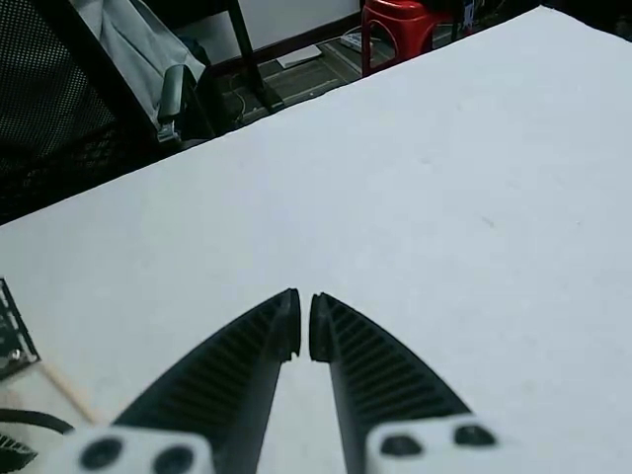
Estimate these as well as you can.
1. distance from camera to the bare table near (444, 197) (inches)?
12.7 in
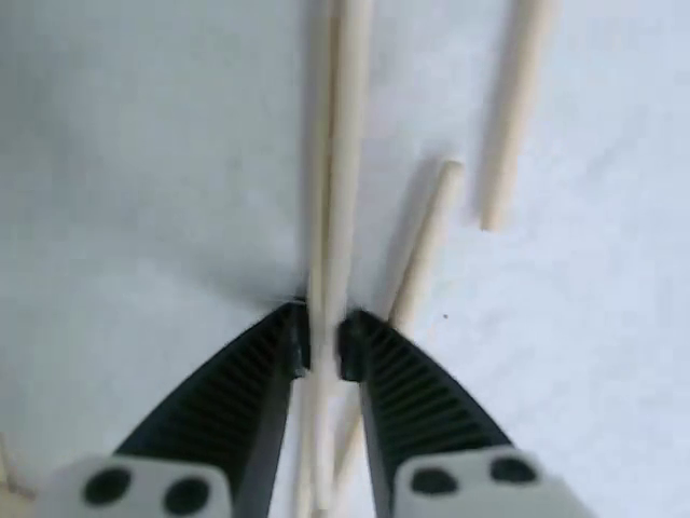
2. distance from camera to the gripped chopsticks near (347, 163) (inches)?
4.2 in
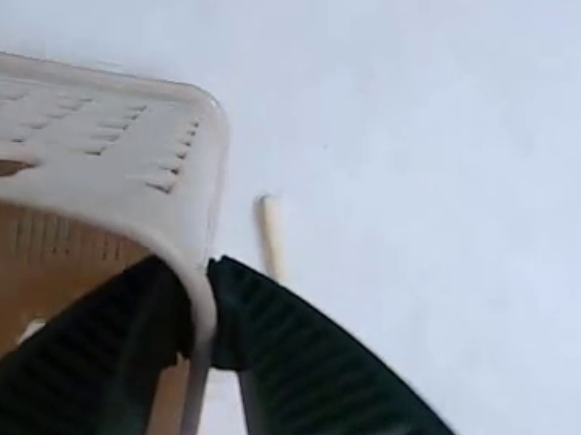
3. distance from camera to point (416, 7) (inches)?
12.2 in
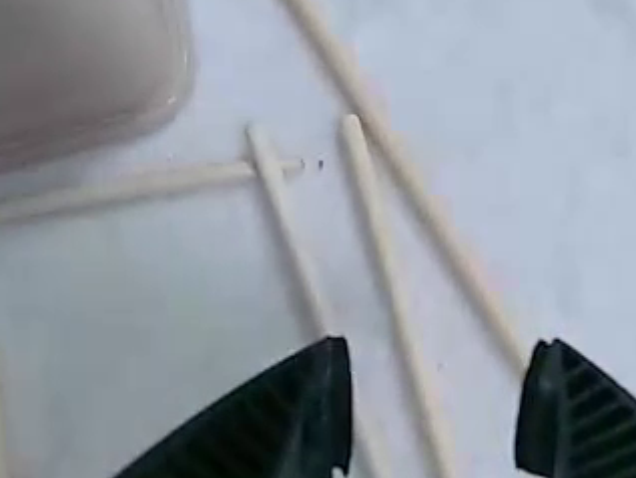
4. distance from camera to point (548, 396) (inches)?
4.8 in
